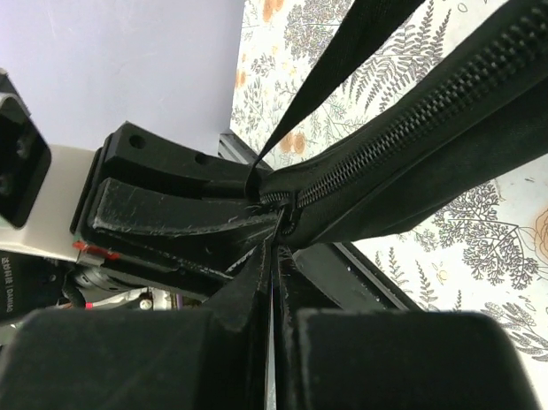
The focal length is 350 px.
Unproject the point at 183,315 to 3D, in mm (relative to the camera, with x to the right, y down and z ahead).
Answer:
(-9, 11, 34)

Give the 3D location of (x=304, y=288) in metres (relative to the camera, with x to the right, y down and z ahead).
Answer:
(0.008, 0.022, 0.093)

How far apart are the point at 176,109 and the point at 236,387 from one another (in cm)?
72.2

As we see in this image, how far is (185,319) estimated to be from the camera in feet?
0.11

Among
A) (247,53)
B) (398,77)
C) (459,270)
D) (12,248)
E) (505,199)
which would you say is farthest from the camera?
(247,53)

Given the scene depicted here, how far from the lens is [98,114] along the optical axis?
25.90 inches

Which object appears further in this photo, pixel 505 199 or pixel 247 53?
pixel 247 53

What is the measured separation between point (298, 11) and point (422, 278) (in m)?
0.37

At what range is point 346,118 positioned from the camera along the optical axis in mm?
367

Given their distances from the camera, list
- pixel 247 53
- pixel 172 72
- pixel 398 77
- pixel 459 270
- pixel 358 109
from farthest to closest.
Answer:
pixel 172 72 > pixel 247 53 > pixel 358 109 > pixel 398 77 > pixel 459 270

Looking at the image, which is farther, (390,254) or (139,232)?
(390,254)

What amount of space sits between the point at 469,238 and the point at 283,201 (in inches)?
6.44

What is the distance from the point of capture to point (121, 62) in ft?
2.08

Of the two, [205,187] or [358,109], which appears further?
[358,109]

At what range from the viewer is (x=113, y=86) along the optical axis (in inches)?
25.47

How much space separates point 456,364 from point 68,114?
74.9cm

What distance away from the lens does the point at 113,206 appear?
5.75 inches

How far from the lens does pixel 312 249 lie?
0.43 meters

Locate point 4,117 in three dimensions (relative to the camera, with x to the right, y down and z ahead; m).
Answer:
(-0.103, -0.033, 0.131)

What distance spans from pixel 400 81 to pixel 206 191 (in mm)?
212

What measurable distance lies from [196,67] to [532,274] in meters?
0.65

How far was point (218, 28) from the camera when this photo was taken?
0.67 meters

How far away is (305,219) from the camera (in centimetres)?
13.9
